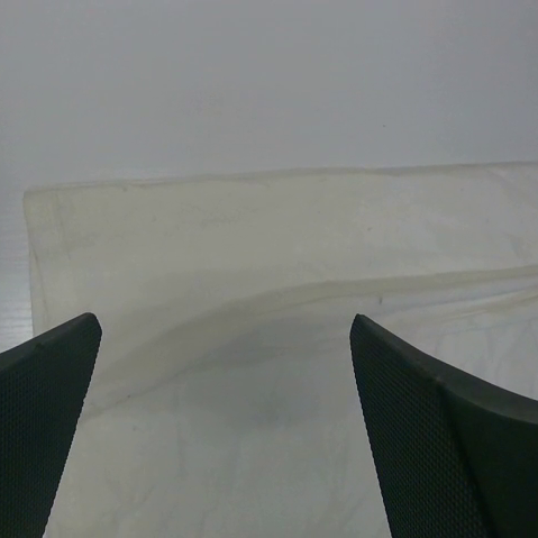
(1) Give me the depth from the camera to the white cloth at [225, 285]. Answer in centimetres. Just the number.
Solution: 31.3
